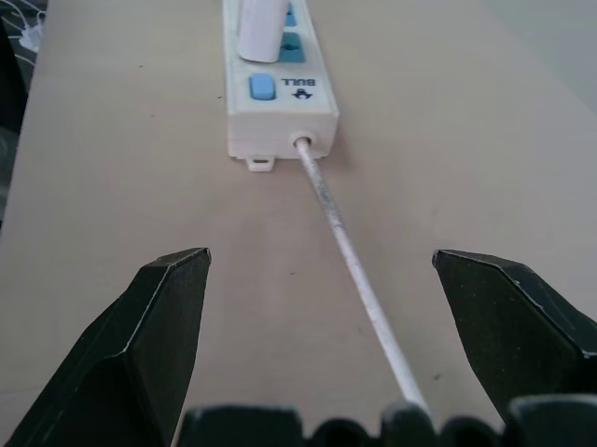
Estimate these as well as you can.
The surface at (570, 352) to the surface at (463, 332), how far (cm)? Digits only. 3.3
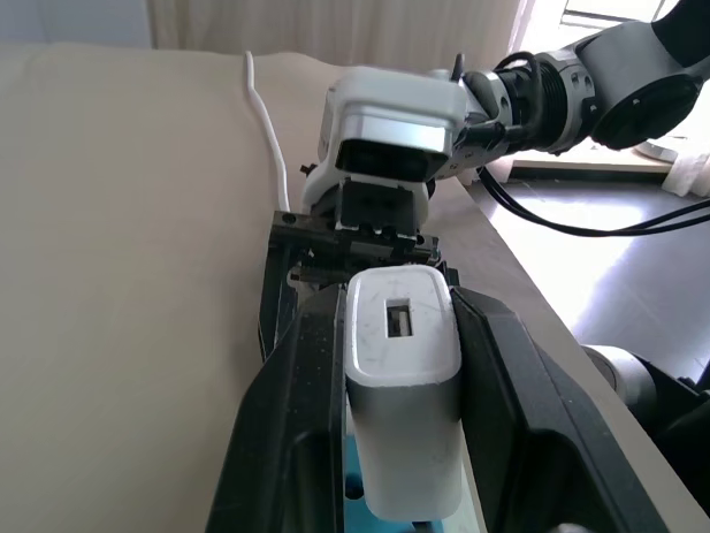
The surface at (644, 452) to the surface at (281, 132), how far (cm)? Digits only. 35.3
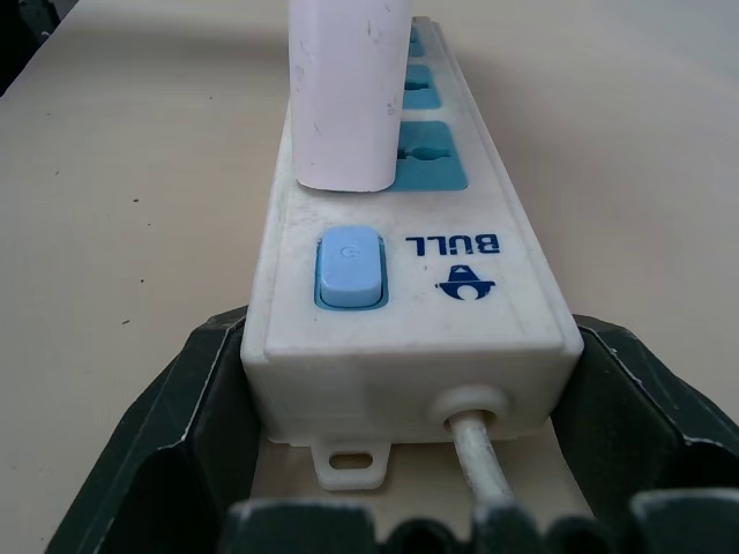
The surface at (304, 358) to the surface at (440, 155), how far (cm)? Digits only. 6.4
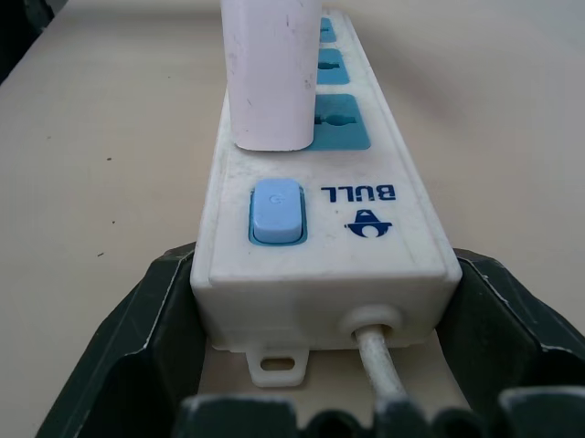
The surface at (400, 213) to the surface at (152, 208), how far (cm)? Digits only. 9.0
